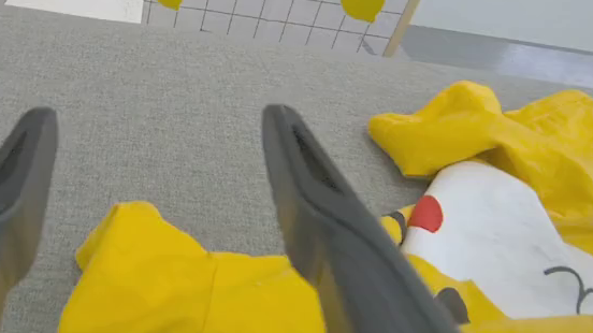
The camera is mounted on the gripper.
[request] In the actual world, the spot at pixel (416,34) is how far from the spot at pixel (570,116)?
[reply] Approx. 86.3 cm
[request] From where this photo was taken, how far away is the spot at pixel (416,34)?
[reply] Approx. 123.6 cm
[request] Give me the range from the camera to the spot at pixel (536,305).
[reply] Approx. 29.1 cm
[request] Give me the range from the camera to the spot at pixel (129,55).
[reply] Approx. 35.6 cm
[request] Would the spot at pixel (406,292) be farther from the viewpoint than the spot at pixel (496,219)? True or false?
[reply] False
[request] Distance of the spot at pixel (129,55) relative to the spot at pixel (308,51)?
[reply] Approx. 15.1 cm
[request] distance from camera to the spot at pixel (308,51)?
[reply] Approx. 43.9 cm
